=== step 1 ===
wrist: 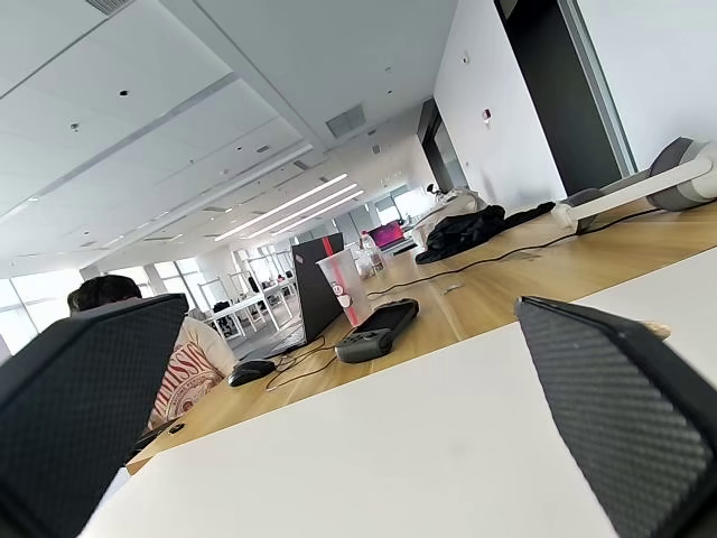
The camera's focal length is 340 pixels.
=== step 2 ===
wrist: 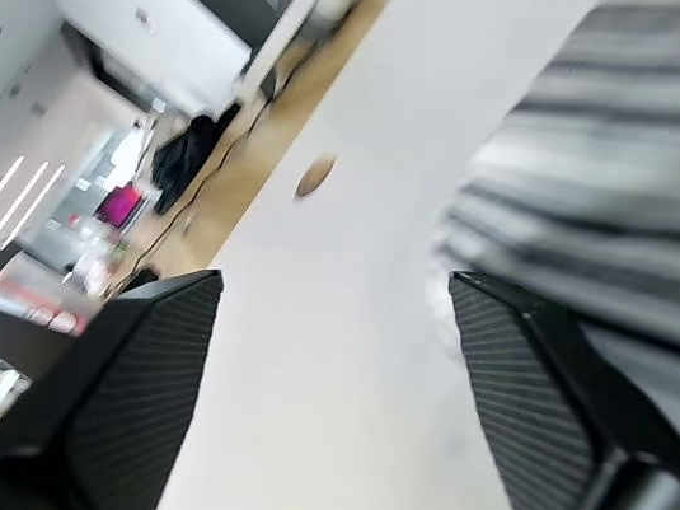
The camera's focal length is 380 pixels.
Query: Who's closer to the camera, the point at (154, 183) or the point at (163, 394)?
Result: point at (163, 394)
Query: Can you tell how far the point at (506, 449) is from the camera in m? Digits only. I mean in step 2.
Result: 0.071
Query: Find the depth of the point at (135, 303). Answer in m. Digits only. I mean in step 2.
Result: 0.073
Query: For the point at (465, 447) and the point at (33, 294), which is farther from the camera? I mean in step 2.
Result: point at (33, 294)
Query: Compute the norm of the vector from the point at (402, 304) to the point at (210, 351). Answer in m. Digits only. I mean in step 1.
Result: 0.842
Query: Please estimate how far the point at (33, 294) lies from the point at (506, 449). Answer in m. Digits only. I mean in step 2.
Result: 0.715
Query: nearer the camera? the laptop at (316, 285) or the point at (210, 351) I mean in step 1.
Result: laptop at (316, 285)
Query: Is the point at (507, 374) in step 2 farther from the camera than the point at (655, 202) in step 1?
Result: nope
